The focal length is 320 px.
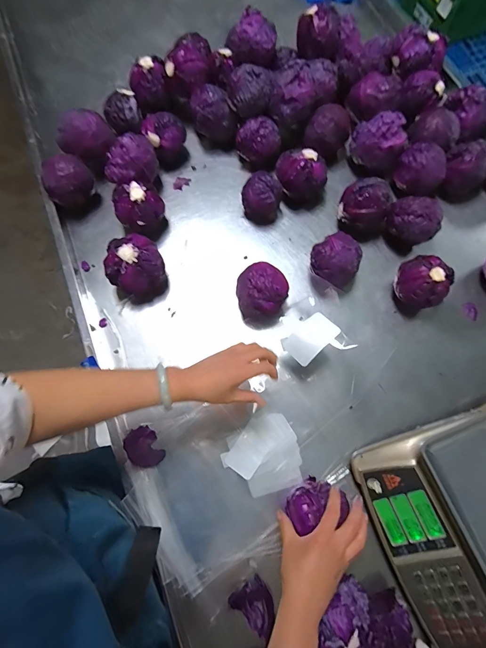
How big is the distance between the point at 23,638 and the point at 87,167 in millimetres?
808

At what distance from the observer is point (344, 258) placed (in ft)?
2.07

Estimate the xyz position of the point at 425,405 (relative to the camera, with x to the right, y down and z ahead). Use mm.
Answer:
(363, 163, 636)

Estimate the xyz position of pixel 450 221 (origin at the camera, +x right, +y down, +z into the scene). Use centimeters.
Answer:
(50.8, -25.1, 78.1)

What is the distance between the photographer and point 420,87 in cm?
77.3

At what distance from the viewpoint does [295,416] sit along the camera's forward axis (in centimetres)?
63.3

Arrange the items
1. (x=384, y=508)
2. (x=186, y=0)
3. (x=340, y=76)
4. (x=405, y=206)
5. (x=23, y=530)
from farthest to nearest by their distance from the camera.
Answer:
1. (x=186, y=0)
2. (x=340, y=76)
3. (x=405, y=206)
4. (x=384, y=508)
5. (x=23, y=530)

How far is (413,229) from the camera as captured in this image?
0.67m

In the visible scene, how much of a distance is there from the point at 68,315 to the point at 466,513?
5.448 feet

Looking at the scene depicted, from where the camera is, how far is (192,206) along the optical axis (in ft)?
2.61

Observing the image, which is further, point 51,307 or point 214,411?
point 51,307

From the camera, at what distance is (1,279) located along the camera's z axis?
1743 mm

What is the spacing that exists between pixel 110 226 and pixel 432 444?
0.81m

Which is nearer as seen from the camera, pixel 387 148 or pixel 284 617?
pixel 284 617

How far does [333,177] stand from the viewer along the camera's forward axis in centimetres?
82.3

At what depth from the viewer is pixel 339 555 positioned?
1.420ft

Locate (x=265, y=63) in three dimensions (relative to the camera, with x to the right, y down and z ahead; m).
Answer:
(0.056, -0.653, 0.799)

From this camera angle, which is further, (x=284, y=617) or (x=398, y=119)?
(x=398, y=119)

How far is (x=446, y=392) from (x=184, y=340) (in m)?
0.55

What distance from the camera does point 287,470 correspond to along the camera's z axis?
60.2 centimetres

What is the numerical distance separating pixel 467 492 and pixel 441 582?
14.4 centimetres

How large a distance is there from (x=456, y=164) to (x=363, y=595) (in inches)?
34.04

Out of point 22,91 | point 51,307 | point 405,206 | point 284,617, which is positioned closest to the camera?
point 284,617
